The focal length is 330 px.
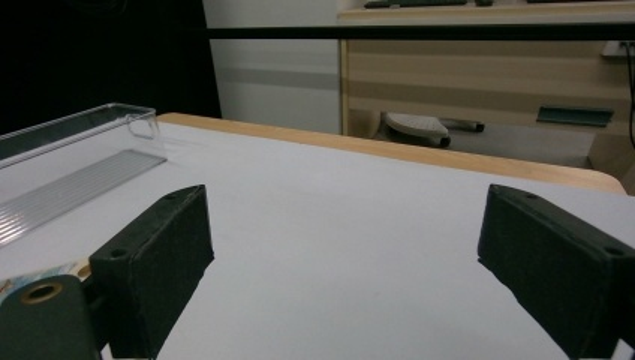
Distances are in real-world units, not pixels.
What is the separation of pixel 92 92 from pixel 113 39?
230 millimetres

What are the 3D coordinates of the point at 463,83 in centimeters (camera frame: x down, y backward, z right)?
(-39.1, -131.6, 59.5)

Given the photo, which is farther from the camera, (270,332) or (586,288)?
(270,332)

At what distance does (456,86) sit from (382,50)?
0.342 meters

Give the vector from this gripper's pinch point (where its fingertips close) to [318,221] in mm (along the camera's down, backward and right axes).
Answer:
(35, -211, -7)

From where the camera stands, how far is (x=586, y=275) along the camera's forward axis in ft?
0.215

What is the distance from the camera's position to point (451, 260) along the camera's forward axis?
0.267 metres

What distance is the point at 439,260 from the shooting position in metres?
0.268

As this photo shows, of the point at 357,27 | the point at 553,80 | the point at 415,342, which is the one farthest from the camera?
the point at 553,80

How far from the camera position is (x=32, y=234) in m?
0.329

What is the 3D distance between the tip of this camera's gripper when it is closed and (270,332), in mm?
149

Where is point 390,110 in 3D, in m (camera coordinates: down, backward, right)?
(-0.323, -1.517, 0.342)

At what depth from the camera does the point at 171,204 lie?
0.272ft

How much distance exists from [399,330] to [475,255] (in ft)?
0.333

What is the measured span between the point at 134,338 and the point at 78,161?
38.5 cm

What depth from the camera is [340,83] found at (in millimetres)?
1532

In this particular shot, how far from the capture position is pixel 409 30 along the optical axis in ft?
3.322

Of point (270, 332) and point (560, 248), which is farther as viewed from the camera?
point (270, 332)

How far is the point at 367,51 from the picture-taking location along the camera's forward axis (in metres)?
1.423

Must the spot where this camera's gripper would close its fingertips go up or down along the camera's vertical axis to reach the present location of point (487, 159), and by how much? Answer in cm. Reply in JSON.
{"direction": "up", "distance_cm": 3.5}

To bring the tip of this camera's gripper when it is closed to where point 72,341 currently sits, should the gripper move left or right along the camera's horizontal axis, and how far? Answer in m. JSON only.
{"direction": "left", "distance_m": 0.044}

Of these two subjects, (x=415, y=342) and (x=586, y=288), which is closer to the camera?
(x=586, y=288)

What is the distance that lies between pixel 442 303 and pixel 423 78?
1309 mm

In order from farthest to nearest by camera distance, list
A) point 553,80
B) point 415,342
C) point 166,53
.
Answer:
point 166,53 > point 553,80 > point 415,342

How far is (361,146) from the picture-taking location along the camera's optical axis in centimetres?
52.4

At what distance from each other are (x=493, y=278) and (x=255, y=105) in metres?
1.681

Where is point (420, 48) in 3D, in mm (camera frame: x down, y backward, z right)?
(-533, -1321, 421)
